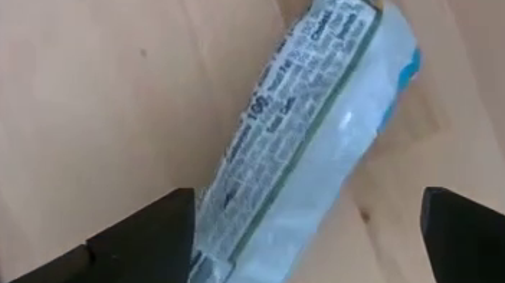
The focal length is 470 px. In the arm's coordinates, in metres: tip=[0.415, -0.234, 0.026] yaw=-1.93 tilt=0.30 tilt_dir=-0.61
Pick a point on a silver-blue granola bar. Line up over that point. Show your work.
Silver-blue granola bar: pixel (299, 138)
Going straight down, the gripper lands at: (289, 202)
Offset right in the picture ≈ 0.003 m
Offset up in the picture ≈ 0.015 m
Picture right, in the arm's axes = (cos(yaw), sin(yaw)) = (cos(-1.93), sin(-1.93)) = (-0.352, -0.936)
Picture up, in the arm's axes = (-sin(yaw), cos(yaw)) = (0.936, -0.352)
Move = offset right · picture right + offset up · picture up = 0.003 · (-0.352, -0.936) + 0.015 · (0.936, -0.352) = (0.013, -0.008) m
New position = tip + move = (0.415, -0.234) + (0.013, -0.008) = (0.428, -0.242) m
Distance to move = √(0.013² + (-0.008)²) = 0.015 m
Lined up before moving (within 0.02 m)? 0.015 < 0.02, so yes
